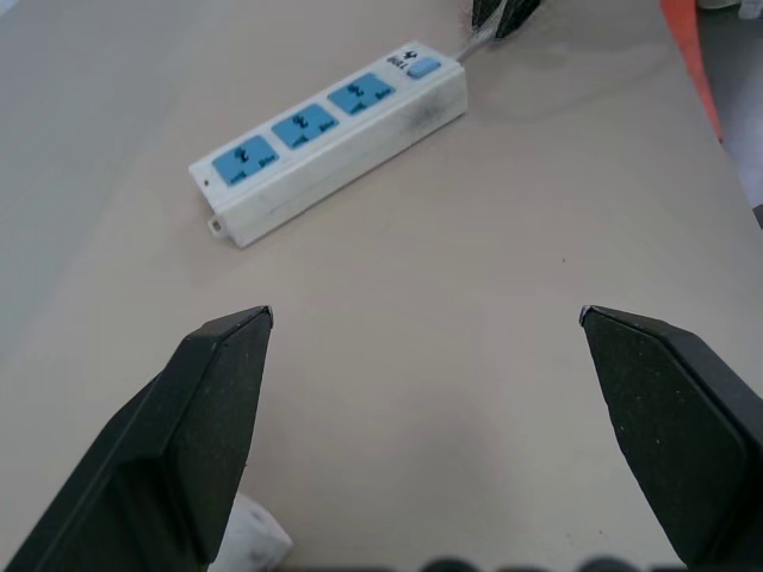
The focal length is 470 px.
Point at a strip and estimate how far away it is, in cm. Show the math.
Location: (328, 143)
Endpoints: (211, 209), (462, 66)
Span in pixels = sqrt((462 - 211)**2 + (209 - 66)**2) = 289 px
Actual span ~ 17.1 cm
Depth = focal length * actual span / span in pixels = 470 * 17.1 / 289 = 27.8 cm
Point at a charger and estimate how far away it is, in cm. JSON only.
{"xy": [256, 540], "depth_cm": 16.5}
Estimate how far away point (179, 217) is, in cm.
30.1
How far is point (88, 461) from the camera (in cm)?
5.9
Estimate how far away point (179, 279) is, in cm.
26.8
